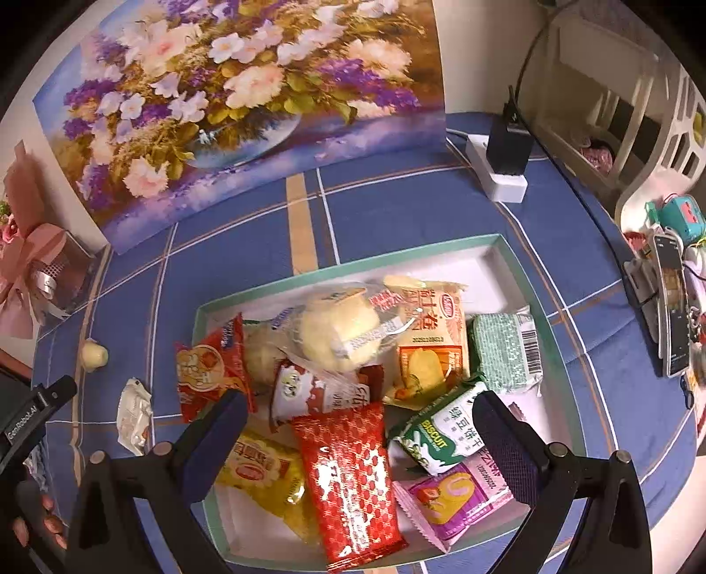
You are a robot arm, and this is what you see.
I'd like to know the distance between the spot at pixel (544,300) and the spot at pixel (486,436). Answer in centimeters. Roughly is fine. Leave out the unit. 19
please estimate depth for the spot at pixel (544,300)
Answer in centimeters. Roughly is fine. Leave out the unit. 22
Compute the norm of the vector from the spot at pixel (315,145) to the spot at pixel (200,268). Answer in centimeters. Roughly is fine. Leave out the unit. 22
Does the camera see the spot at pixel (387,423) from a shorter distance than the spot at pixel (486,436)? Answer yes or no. no
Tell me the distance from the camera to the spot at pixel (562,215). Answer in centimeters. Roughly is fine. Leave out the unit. 26
